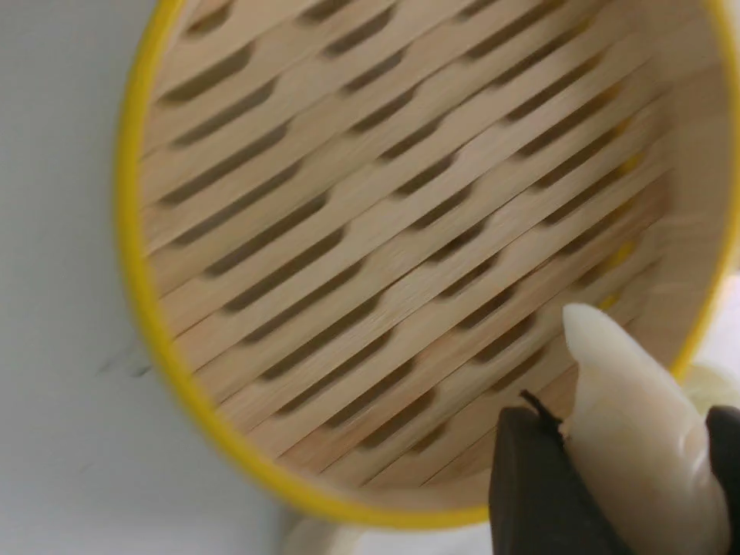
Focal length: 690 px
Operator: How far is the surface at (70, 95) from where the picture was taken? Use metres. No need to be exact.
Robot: 0.25 m
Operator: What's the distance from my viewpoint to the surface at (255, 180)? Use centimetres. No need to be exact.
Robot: 24 cm
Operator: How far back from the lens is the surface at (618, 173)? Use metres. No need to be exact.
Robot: 0.29 m
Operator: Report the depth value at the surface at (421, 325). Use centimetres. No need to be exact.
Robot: 26 cm
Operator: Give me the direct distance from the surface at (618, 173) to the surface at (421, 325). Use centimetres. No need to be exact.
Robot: 10 cm
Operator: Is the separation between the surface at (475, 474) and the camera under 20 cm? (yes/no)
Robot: no
